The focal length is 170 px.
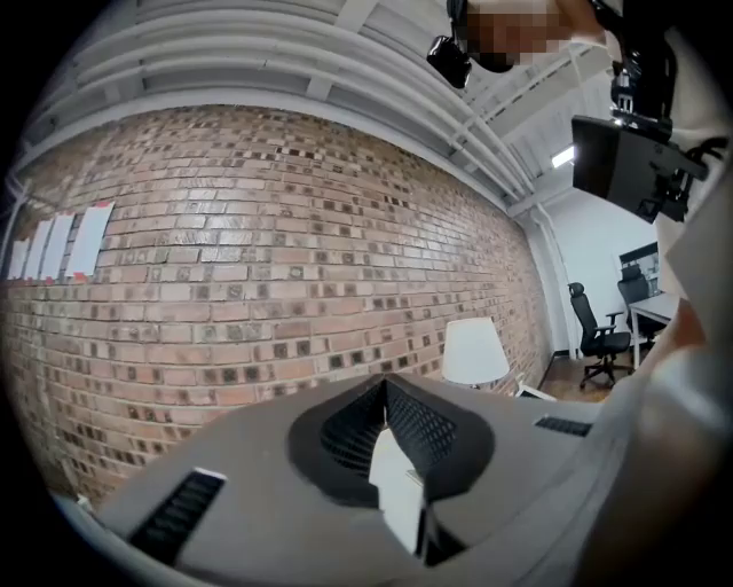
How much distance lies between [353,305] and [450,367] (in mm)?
373

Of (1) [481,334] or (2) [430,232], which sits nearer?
(1) [481,334]

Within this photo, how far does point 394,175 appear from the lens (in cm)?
89.3

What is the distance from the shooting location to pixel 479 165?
1.29m

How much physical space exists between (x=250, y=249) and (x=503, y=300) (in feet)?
5.23

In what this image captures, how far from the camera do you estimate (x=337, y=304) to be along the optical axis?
573mm

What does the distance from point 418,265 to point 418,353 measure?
15.79 inches

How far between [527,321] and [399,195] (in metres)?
1.75

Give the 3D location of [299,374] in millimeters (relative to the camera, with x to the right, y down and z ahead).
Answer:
(-222, 255, 463)

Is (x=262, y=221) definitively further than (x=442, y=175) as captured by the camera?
No

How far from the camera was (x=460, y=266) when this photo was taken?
3.202 ft

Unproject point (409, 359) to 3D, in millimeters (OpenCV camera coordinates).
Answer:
(144, 281, 655)

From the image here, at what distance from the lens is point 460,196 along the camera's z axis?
1.26 m

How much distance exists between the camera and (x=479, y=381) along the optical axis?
1.281 ft

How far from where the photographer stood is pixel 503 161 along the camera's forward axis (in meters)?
1.30

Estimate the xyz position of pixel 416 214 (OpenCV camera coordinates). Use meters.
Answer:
(0.234, -0.409, 0.889)

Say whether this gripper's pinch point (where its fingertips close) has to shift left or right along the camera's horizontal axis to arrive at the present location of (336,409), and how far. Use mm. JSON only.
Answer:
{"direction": "left", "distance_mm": 24}

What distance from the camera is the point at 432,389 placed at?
0.08m

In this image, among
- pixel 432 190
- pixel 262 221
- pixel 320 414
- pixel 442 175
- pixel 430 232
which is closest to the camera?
pixel 320 414

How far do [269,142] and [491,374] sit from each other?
47.65 inches

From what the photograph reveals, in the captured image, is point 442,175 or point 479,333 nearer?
point 479,333

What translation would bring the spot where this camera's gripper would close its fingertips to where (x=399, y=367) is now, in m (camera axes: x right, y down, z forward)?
(0.090, 0.247, 0.514)

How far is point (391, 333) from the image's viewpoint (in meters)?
0.65

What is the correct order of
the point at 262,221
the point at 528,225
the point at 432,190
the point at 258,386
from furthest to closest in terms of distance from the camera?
the point at 528,225
the point at 432,190
the point at 262,221
the point at 258,386

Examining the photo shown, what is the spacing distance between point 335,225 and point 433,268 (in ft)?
1.71

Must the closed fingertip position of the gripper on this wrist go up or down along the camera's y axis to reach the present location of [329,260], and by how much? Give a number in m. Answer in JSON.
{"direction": "up", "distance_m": 0.155}

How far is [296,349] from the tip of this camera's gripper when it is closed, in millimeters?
458
